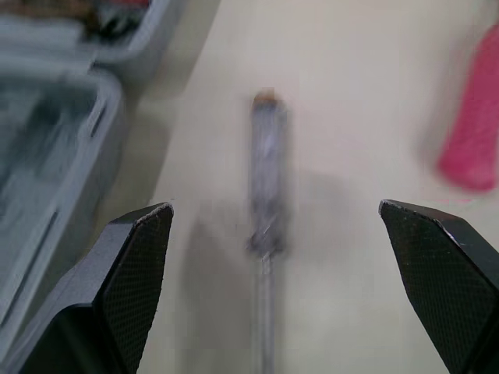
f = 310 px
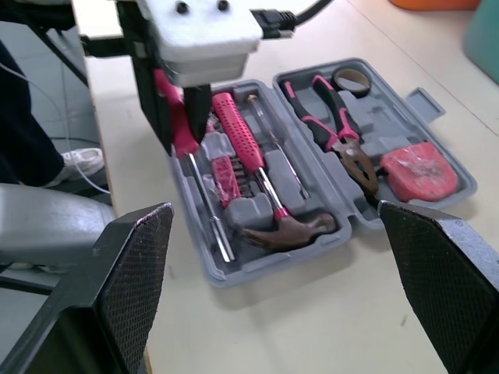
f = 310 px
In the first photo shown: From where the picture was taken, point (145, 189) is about 0.12 m away.
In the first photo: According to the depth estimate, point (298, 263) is 0.11 m from the camera.
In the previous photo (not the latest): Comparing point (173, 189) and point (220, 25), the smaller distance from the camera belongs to point (173, 189).
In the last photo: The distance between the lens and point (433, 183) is 0.26 m.
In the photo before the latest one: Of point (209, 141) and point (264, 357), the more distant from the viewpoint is point (209, 141).
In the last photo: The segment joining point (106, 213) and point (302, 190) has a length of 0.31 m.
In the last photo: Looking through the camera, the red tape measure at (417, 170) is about 0.27 m away.
